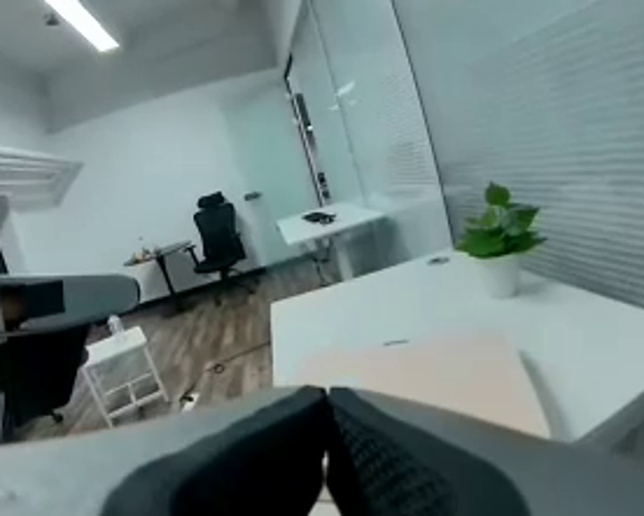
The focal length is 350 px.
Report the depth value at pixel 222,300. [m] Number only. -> 4.0
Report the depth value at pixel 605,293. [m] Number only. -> 0.7
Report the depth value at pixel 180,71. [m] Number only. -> 3.9
